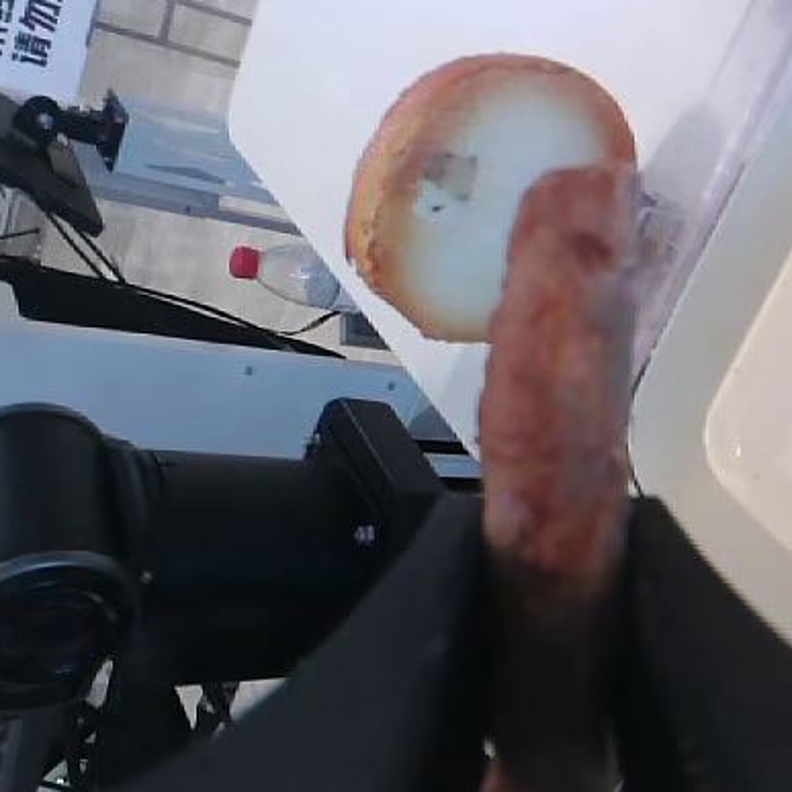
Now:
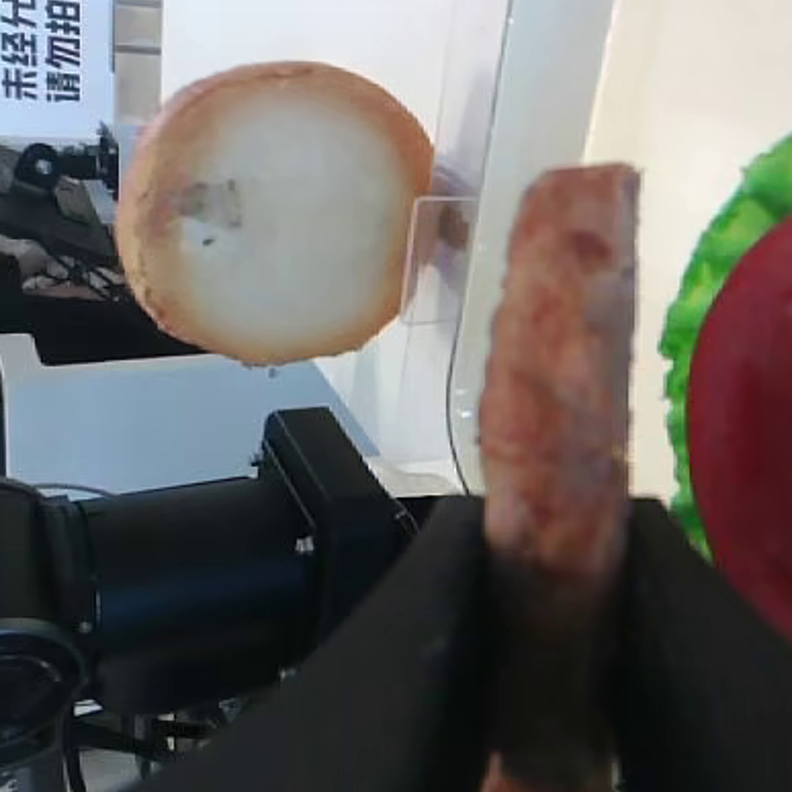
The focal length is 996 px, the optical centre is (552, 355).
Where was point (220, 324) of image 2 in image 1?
[420, 290]
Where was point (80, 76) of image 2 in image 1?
[52, 43]
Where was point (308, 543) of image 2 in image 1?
[368, 532]
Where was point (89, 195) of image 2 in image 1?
[78, 159]
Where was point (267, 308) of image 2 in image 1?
[464, 284]
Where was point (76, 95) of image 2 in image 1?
[43, 60]
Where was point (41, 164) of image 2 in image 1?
[43, 118]
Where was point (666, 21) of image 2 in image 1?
out of view
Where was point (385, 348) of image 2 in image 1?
hidden
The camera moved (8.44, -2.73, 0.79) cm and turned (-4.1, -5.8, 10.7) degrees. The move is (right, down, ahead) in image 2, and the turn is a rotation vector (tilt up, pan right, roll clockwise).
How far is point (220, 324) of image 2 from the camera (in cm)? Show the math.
Match in image 1: (420, 290)
Lens distortion: small
Without the rotation = (420, 290) rotated by (4.1, 5.8, -10.7) degrees = (504, 236)
Shift in x = 504 − 220 = 284 px
Pixels from centre = 504 − 552 = -48 px
Depth = (focal length × move right − pixels from centre × move ahead) ÷ shift = (996 × 8.44 − (-48) × 0.79) ÷ 284 = (8406.24 − (-37.92)) ÷ 284 = 8444.16 ÷ 284 = 29.7 cm
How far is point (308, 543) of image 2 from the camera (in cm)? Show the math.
Match in image 1: (368, 532)
Lens distortion: small
Without the rotation = (368, 532) rotated by (4.1, 5.8, -10.7) degrees = (500, 479)
Shift in x = 500 − 308 = 192 px
Pixels from centre = 500 − 552 = -52 px
Depth = (focal length × move right − pixels from centre × move ahead) ÷ shift = (996 × 8.44 − (-52) × 0.79) ÷ 192 = (8406.24 − (-41.08)) ÷ 192 = 8447.32 ÷ 192 = 44.0 cm
